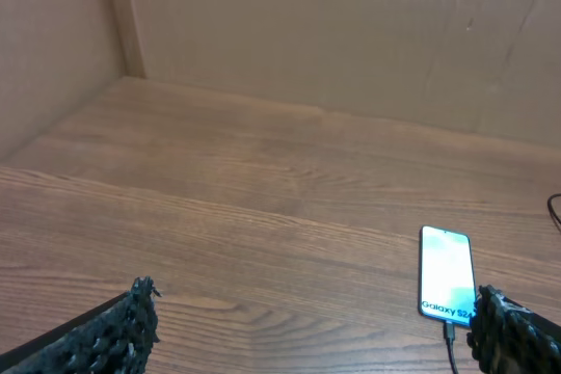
Not the length, the width: how wide is the phone (centimetres)? A rough figure will do. Write numbers in words.
Answer:
eight centimetres
